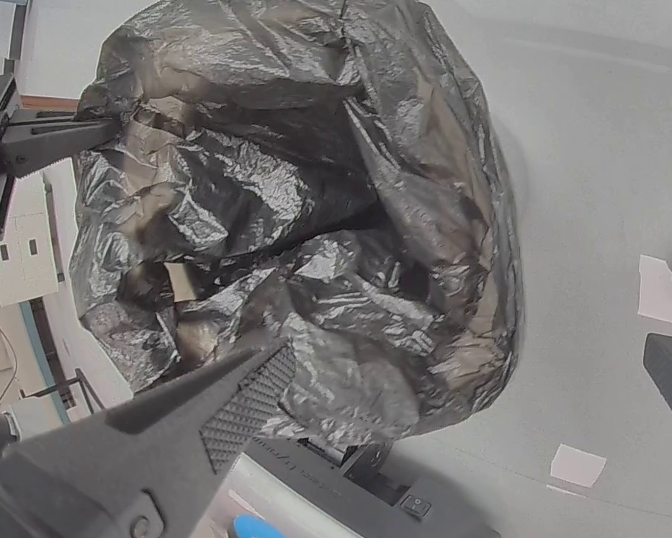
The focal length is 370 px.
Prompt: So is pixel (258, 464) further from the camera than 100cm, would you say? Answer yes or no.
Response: No

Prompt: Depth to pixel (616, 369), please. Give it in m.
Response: 0.316m

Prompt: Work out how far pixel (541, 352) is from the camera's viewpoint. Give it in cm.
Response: 36.3cm

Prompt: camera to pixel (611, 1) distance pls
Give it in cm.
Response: 20.3cm

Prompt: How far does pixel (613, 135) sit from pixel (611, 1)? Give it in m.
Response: 0.123m

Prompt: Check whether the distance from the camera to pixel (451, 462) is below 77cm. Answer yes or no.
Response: Yes

